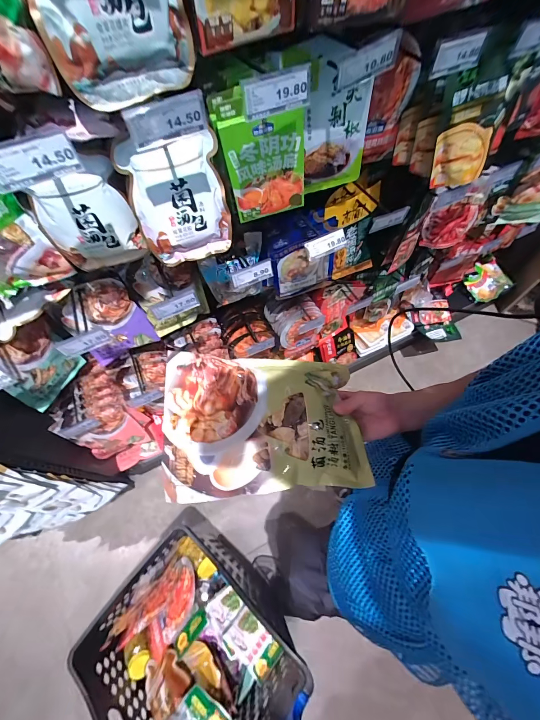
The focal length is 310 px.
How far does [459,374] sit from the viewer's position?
63.45 inches

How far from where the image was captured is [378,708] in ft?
3.478

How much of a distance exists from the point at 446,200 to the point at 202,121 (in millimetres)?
707

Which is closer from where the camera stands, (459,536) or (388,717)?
(459,536)

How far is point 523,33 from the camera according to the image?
55.4 cm

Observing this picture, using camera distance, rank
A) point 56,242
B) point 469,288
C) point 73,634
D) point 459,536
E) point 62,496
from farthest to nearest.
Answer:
point 469,288, point 73,634, point 62,496, point 56,242, point 459,536

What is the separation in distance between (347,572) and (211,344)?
0.818 meters

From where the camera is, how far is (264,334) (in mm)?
1074

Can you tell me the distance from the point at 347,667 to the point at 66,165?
5.525 feet

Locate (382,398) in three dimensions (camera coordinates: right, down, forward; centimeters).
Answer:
(17.0, 5.8, 46.3)

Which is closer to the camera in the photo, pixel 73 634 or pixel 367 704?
pixel 367 704

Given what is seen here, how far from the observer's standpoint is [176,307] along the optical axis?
0.665 m

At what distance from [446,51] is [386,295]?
2.655ft

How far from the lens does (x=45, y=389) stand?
0.848m

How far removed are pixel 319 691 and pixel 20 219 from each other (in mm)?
1639

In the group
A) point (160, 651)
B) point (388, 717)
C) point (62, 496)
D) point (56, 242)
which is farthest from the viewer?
point (388, 717)

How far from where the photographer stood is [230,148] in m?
0.527

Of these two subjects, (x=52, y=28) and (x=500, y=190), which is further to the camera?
(x=500, y=190)

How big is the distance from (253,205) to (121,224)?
258mm

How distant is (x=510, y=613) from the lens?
221 millimetres

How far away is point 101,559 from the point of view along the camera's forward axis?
125.5 centimetres

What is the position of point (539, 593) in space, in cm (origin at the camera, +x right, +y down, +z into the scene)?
(18.0, 15.6, 20.4)

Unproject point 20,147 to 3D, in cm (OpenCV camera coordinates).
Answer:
(-28.7, -24.6, 35.3)
